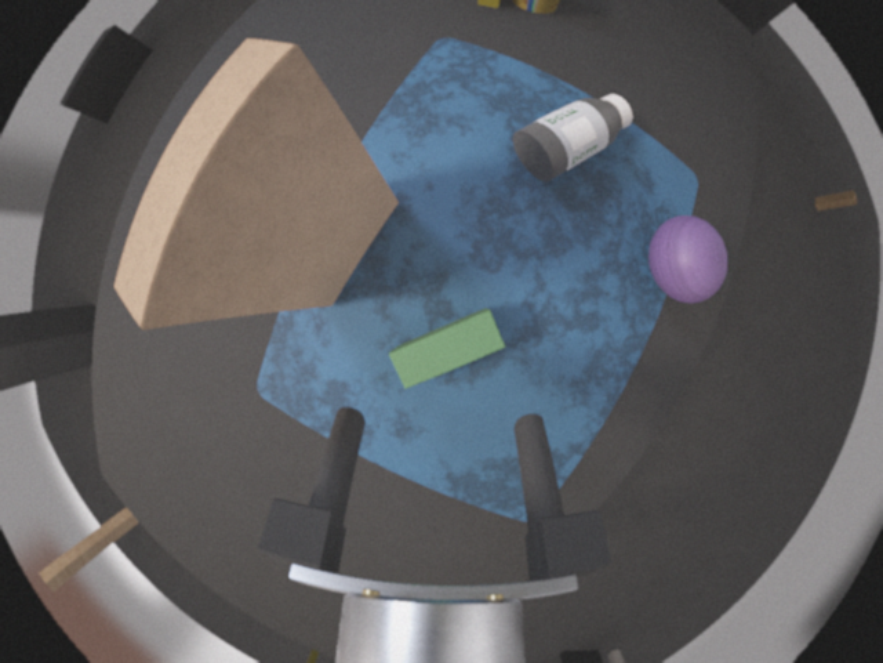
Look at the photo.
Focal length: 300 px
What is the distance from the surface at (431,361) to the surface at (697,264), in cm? 19.1
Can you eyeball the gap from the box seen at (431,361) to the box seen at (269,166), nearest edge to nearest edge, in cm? 5.8
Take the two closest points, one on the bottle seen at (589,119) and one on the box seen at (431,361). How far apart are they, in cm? 10.2
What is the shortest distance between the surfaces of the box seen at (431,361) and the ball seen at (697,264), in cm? 12.8
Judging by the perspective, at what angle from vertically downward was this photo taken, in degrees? 7
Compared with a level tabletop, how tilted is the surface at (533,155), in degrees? 90
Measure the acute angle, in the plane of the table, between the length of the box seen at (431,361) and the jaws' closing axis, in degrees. 26
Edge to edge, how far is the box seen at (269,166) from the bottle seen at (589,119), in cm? 9.6
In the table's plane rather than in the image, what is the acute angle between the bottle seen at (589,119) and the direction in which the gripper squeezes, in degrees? 38
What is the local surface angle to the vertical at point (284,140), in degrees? 0
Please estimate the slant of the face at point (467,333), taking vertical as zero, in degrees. 90
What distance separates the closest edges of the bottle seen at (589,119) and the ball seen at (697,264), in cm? 7.2
